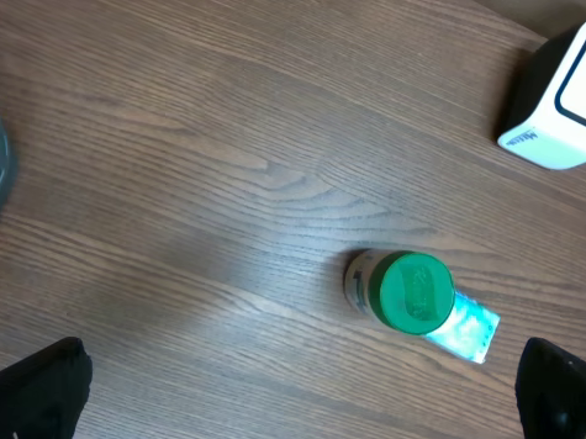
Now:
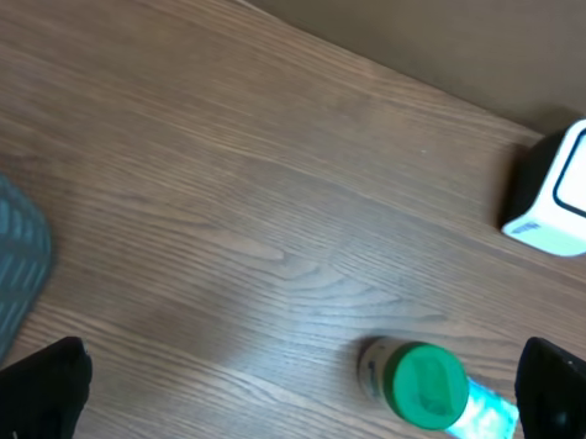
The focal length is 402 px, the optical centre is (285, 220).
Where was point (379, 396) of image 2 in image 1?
[364, 305]
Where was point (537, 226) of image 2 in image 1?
[534, 136]
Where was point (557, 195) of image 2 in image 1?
[559, 101]
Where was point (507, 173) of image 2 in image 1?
[507, 80]
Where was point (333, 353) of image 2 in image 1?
[319, 265]
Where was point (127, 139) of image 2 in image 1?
[90, 32]
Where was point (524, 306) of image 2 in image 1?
[513, 220]
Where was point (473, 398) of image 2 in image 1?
[456, 307]
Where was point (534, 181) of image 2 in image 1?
[536, 87]
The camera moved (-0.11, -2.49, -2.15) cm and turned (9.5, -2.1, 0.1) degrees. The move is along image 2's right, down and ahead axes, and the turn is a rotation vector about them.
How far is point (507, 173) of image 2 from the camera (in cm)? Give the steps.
In image 1: (507, 80)
Lens distortion: small
Corrected for the turn = (507, 80) rotated by (-9.5, 2.1, -0.1) degrees = (516, 149)
Parallax in y = 149 - 173 = -24 px
Pixels from centre = 149 - 220 = -71 px
Depth = (focal length · move down - pixels from centre · move ahead) / parallax = (402 · (-2.49) - (-71) · (-2.15)) / (-24) = (-1000.98 - 152.65) / (-24) = -1153.63 / (-24) = 48.1 cm
